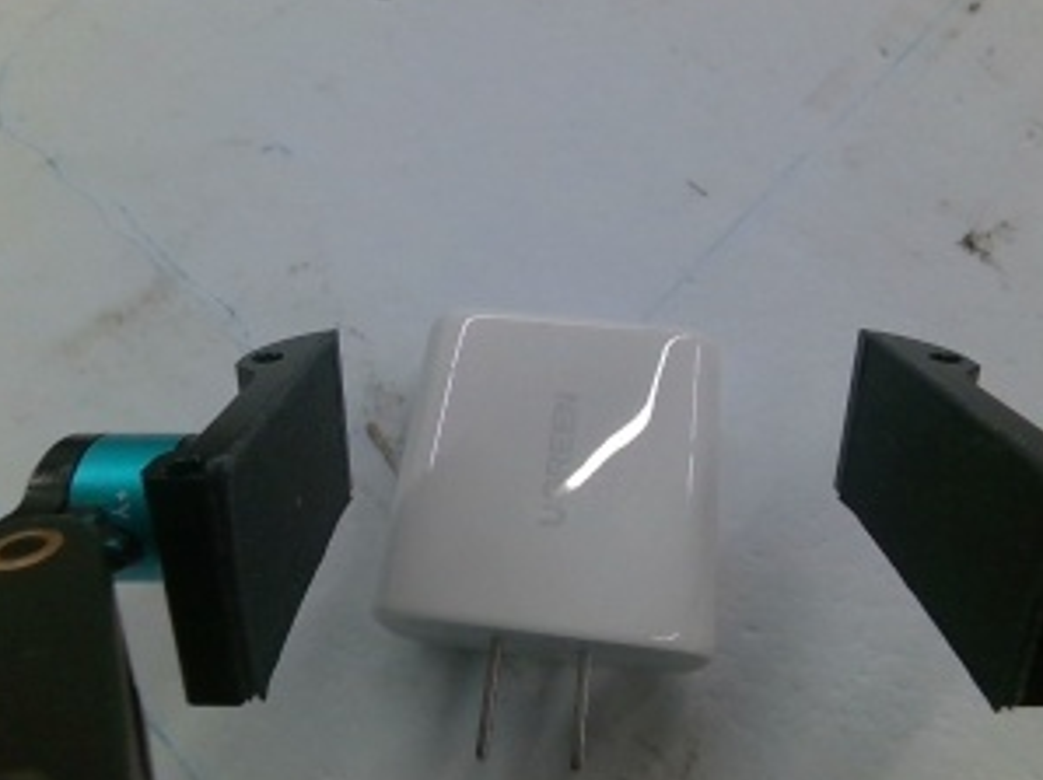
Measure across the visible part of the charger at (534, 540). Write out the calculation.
Real span ≈ 4.4 cm
Edges: (393, 529), (710, 555)
Span in the image = √((710 - 393)² + (555 - 529)²) = 318 px
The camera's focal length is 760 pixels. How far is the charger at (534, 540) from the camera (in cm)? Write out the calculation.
Distance = focal length × real span / span in the image = 760 × 4.4 / 318 = 10.5 cm
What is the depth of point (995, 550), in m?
0.077
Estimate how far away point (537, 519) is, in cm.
10.5
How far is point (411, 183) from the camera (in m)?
0.169
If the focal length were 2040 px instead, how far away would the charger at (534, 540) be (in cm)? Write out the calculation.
Distance = focal length × real span / span in the image = 2040 × 4.4 / 318 = 28.2 cm
